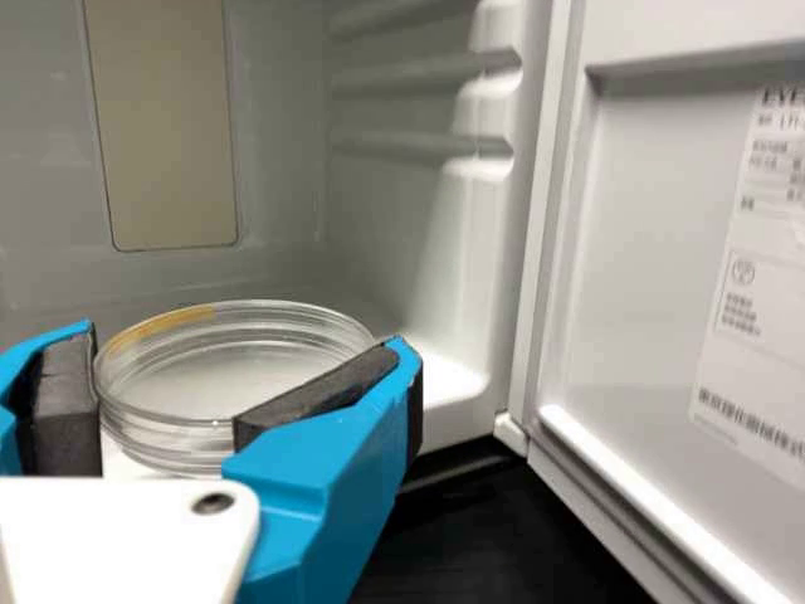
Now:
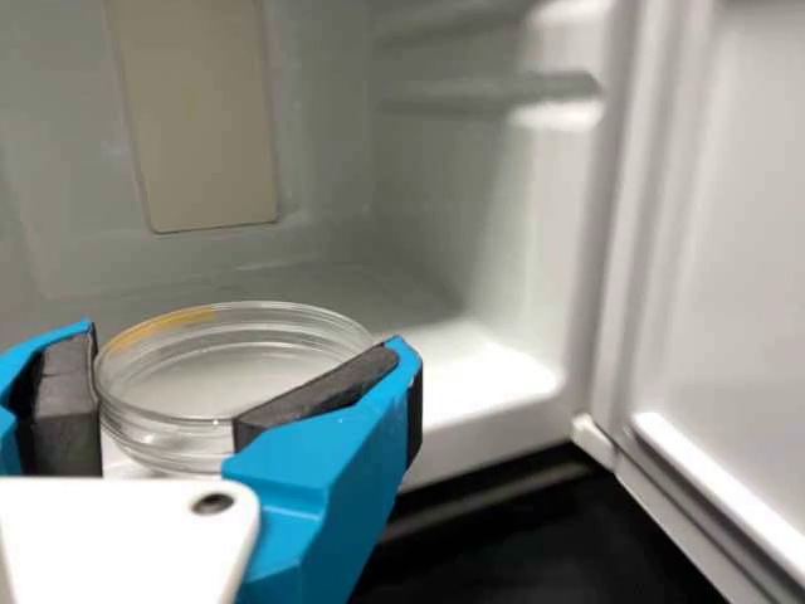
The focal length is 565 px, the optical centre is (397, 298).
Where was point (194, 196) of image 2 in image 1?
[158, 221]
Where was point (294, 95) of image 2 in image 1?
[255, 132]
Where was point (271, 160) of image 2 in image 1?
[231, 189]
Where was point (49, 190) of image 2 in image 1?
[23, 212]
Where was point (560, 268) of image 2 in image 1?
[484, 291]
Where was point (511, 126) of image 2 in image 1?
[445, 175]
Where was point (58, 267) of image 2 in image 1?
[27, 283]
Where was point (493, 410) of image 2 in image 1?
[429, 408]
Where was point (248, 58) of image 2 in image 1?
[214, 99]
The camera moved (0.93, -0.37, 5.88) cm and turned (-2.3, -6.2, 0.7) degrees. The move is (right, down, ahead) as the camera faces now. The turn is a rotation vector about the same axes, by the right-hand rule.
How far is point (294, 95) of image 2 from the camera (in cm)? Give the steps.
Match in image 1: (255, 132)
Lens distortion: small
Corrected for the turn = (255, 132) rotated by (2.3, 6.2, -0.7) degrees = (315, 112)
Parallax in x = 315 - 294 = 21 px
Pixels from centre = 315 - 397 = -82 px
Depth = (focal length * move right - pixels from centre * move ahead) / parallax = (565 * 0.93 - (-82) * 5.88) / 21 = (525.45 - (-482.16)) / 21 = 1007.61 / 21 = 48.0 cm
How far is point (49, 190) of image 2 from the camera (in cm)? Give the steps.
Match in image 1: (23, 212)
Lens distortion: small
Corrected for the turn = (23, 212) rotated by (2.3, 6.2, -0.7) degrees = (102, 199)
Parallax in x = 102 - 49 = 53 px
Pixels from centre = 102 - 397 = -295 px
Depth = (focal length * move right - pixels from centre * move ahead) / parallax = (565 * 0.93 - (-295) * 5.88) / 53 = (525.45 - (-1734.6)) / 53 = 2260.05 / 53 = 42.6 cm
